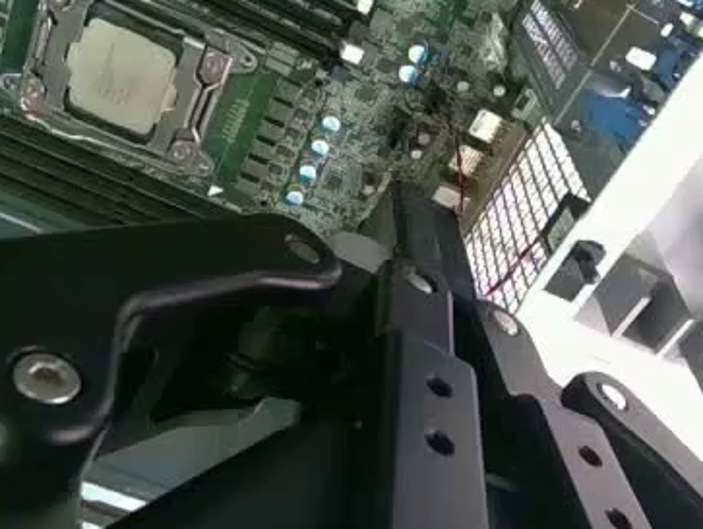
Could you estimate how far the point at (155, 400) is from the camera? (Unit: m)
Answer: 0.102
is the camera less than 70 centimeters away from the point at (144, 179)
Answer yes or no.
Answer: Yes.
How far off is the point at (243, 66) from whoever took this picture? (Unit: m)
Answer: 0.337
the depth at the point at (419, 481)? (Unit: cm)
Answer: 7.7
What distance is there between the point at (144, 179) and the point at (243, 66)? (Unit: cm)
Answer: 7.6
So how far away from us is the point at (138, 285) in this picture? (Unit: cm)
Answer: 9.1
